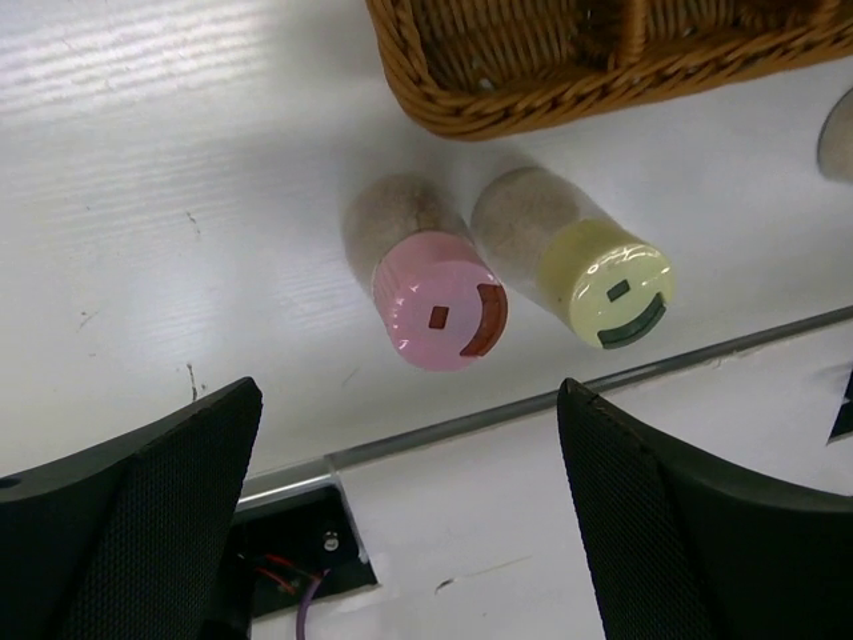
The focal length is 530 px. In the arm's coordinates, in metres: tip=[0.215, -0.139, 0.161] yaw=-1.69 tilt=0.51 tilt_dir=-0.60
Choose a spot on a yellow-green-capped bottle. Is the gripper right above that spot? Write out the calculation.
Yellow-green-capped bottle: at (619, 288)
Going straight down, the gripper lands at: (375, 307)
Gap right in the image ≈ 0.095 m
Gap up in the image ≈ 0.003 m
Image right, in the arm's axes = (cos(yaw), sin(yaw)) = (cos(-1.69), sin(-1.69)) = (-0.119, -0.993)
Image up, in the arm's axes = (-sin(yaw), cos(yaw)) = (0.993, -0.119)
Move = gap right * image right + gap up * image up = 0.095 * (-0.119, -0.993) + 0.003 * (0.993, -0.119) = (-0.008, -0.095) m
Target = tip + move = (0.215, -0.139) + (-0.008, -0.095) = (0.207, -0.234) m
Length of the move = sqrt((-0.008)^2 + (-0.095)^2) = 0.095 m
Lined up (within 0.02 m)? 0.095 >= 0.02, so no
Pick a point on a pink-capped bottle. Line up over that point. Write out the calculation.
Pink-capped bottle: at (439, 316)
Going straight down, the gripper lands at: (375, 307)
Gap right in the image ≈ 0.022 m
Gap up in the image ≈ -0.001 m
Image right, in the arm's axes = (cos(yaw), sin(yaw)) = (cos(-1.69), sin(-1.69)) = (-0.119, -0.993)
Image up, in the arm's axes = (-sin(yaw), cos(yaw)) = (0.993, -0.119)
Move = gap right * image right + gap up * image up = 0.022 * (-0.119, -0.993) + (-0.001) * (0.993, -0.119) = (-0.004, -0.022) m
Target = tip + move = (0.215, -0.139) + (-0.004, -0.022) = (0.211, -0.161) m
Length of the move = sqrt((-0.004)^2 + (-0.022)^2) = 0.022 m
Lined up before the move (within 0.02 m)? 0.022 >= 0.02, so no
